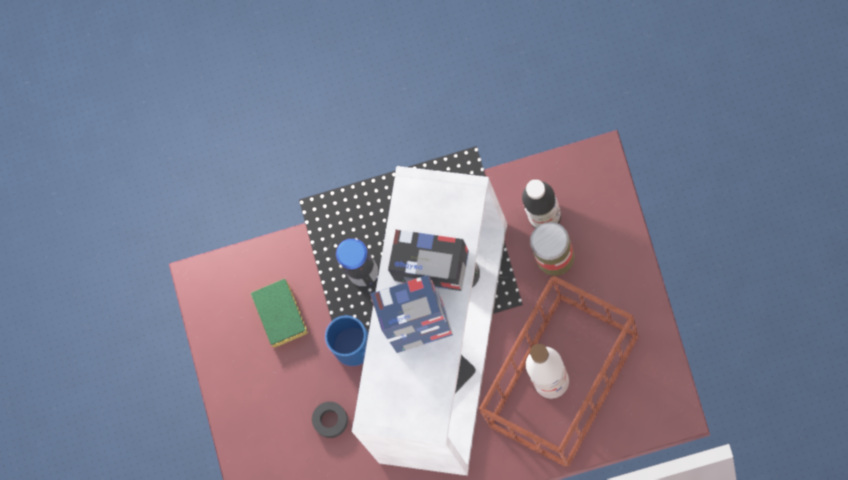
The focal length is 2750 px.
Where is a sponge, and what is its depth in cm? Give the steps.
Pixel: (279, 313)
Endpoints: (268, 286), (290, 340)
Span in pixels = √((290 − 268)² + (340 − 286)²) = 58 px
Physical span ≈ 10.6 cm
Depth = focal length × physical span ÷ span in pixels = 2750 × 10.6 ÷ 58 = 502.6 cm
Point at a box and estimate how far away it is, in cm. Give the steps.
Pixel: (428, 258)
Endpoints: (390, 254), (466, 265)
Span in pixels = √((466 − 390)² + (265 − 254)²) = 77 px
Physical span ≈ 12.4 cm
Depth = focal length × physical span ÷ span in pixels = 2750 × 12.4 ÷ 77 = 442.9 cm
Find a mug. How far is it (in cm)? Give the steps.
Pixel: (347, 340)
Endpoints: (342, 363), (349, 316)
Span in pixels = √((349 − 342)² + (363 − 316)²) = 48 px
Physical span ≈ 8.5 cm
Depth = focal length × physical span ÷ span in pixels = 2750 × 8.5 ÷ 48 = 487.0 cm
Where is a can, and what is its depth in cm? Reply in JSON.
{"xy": [357, 262], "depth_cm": 469.0}
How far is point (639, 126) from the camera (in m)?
5.584
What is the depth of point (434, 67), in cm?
567.5
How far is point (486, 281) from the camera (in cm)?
477.4
